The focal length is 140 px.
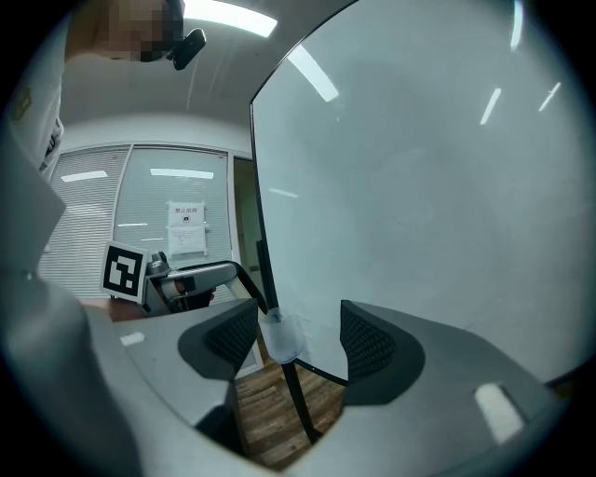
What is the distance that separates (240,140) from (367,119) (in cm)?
188.8

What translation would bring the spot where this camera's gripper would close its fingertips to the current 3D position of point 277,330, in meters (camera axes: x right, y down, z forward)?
(-0.032, 0.123, 0.127)

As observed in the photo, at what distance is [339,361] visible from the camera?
201 millimetres

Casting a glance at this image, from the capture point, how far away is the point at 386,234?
15.2 centimetres

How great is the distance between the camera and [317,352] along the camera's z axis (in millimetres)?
239

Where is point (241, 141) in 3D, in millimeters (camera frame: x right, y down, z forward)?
(-706, -1195, 1509)

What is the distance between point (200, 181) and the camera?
1.179 m

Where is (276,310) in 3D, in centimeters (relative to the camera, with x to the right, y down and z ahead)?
(-5.1, 17.5, 30.7)

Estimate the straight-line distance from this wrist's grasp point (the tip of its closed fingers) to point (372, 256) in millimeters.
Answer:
121

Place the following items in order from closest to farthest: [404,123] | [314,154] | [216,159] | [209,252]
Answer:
[404,123] → [314,154] → [209,252] → [216,159]

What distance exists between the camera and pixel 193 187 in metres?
1.124

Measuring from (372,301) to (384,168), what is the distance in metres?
0.172

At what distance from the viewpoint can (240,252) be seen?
135.7 cm

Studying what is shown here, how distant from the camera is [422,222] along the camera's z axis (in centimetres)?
12.2

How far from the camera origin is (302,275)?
0.261 metres

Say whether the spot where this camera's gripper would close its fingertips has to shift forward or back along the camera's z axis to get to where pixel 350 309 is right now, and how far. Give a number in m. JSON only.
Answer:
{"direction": "back", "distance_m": 0.030}

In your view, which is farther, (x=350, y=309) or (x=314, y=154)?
(x=314, y=154)

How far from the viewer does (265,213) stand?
0.343 meters

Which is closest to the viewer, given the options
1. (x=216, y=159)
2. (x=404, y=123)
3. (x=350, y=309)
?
(x=350, y=309)

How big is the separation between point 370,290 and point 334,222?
4.24 inches

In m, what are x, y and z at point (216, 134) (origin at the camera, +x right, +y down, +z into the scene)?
(-0.963, -1.204, 1.320)

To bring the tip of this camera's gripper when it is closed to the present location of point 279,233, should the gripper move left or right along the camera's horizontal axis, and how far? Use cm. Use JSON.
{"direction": "left", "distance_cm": 3.2}

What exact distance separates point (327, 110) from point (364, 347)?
12.19 inches

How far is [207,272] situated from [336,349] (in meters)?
0.247

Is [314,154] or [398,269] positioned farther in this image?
[314,154]

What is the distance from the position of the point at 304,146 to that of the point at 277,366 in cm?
172.8

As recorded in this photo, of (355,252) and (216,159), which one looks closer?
(355,252)
